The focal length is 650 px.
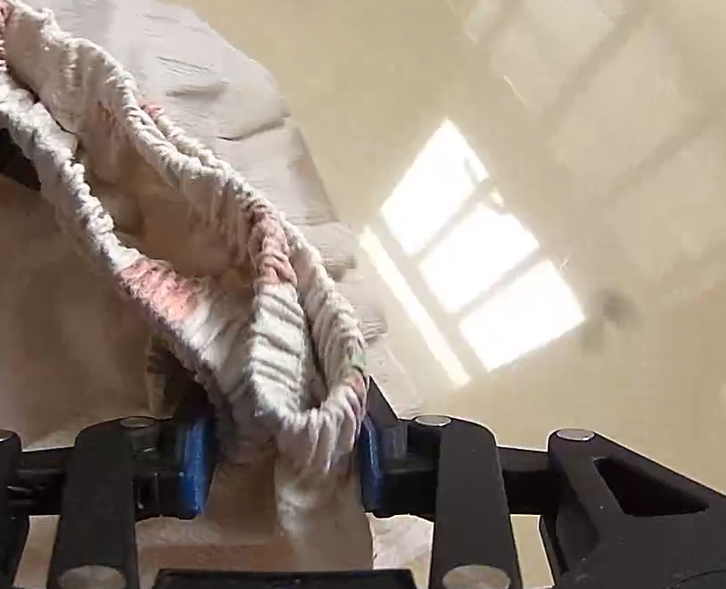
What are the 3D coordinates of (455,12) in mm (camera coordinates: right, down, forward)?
(54, -154, 339)

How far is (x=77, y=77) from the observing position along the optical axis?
0.400 ft

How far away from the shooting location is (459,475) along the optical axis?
83mm

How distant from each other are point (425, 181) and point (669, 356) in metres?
0.150

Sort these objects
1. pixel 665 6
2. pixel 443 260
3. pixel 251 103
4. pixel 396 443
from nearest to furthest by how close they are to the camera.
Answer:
pixel 396 443 < pixel 251 103 < pixel 443 260 < pixel 665 6

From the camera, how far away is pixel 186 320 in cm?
11.4

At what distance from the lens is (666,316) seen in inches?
12.23

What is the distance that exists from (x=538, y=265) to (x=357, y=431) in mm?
211

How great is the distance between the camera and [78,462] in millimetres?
79

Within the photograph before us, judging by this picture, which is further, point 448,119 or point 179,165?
point 448,119

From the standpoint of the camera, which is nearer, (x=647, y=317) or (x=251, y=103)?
(x=251, y=103)

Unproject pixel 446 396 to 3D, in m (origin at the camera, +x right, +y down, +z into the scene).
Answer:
(0.034, 0.042, 0.267)

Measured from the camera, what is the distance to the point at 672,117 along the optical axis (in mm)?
361

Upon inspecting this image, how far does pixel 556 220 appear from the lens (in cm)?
31.0

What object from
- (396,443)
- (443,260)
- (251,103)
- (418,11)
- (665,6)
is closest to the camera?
(396,443)

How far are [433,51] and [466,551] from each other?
0.990ft

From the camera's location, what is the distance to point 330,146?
0.954 feet

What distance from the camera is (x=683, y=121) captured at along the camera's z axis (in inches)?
14.24

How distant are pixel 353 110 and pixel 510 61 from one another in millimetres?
101

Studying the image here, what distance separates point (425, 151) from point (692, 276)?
0.161 m

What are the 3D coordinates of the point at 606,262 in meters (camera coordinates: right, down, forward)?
(0.120, -0.014, 0.310)

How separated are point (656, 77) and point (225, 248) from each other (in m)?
0.346
